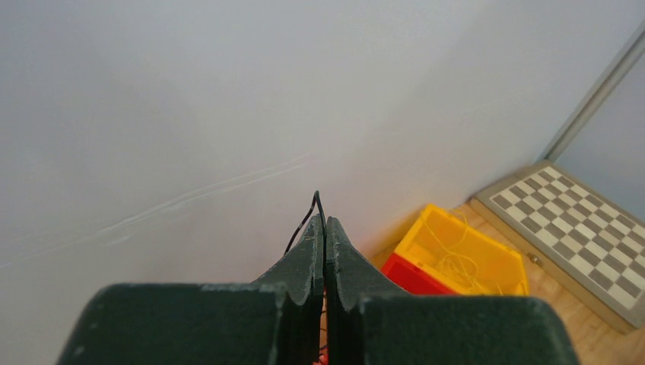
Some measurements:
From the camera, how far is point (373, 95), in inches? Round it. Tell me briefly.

In this image, the depth of point (373, 95) is roughly 10 in.

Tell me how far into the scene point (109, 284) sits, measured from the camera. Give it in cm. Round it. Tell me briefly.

Point (109, 284) sits 21 cm from the camera.

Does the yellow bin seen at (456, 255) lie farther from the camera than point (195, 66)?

Yes

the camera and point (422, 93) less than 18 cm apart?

No

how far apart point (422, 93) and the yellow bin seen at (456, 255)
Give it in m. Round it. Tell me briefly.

The distance separating point (422, 93) and the yellow bin seen at (456, 255) is roughly 0.28 m.

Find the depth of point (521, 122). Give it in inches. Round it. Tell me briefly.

Point (521, 122) is at a depth of 21 in.

